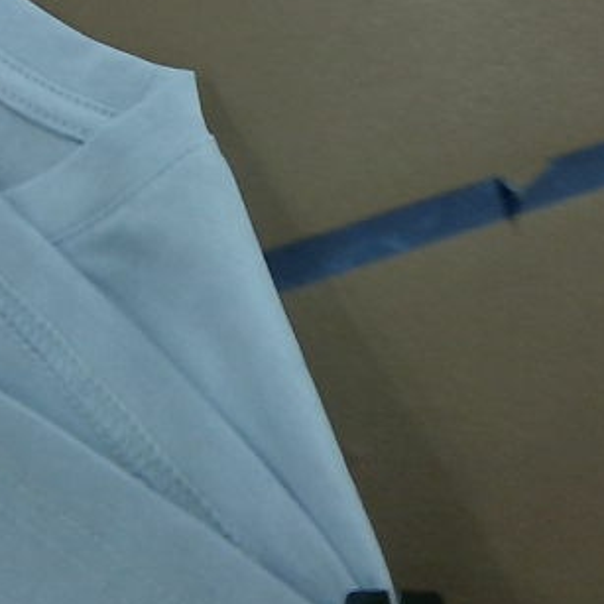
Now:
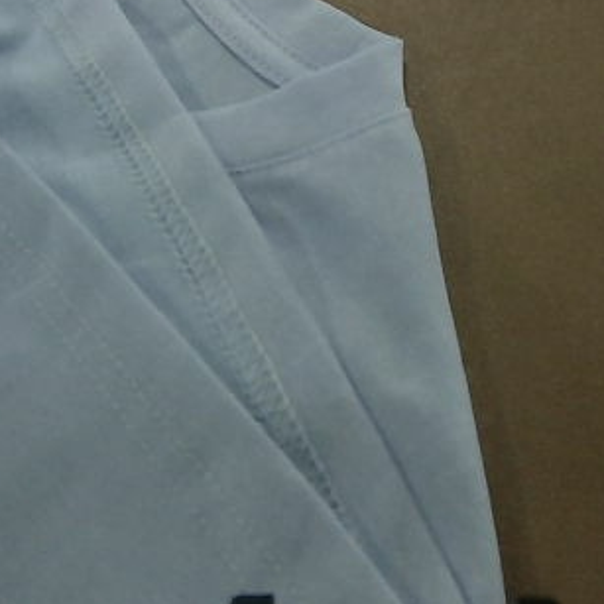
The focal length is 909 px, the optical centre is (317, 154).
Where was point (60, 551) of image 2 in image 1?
out of view
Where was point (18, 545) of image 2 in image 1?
out of view
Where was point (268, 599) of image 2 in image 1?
out of view
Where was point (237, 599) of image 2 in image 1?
out of view
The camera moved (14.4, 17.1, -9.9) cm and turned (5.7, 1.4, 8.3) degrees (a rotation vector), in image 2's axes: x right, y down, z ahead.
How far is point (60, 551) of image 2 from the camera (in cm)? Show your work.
Same point in image 1: out of view, so can't triangulate
Depth ≈ 17.3 cm
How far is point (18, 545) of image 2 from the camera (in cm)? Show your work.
Same point in image 1: out of view, so can't triangulate
Depth ≈ 17.4 cm
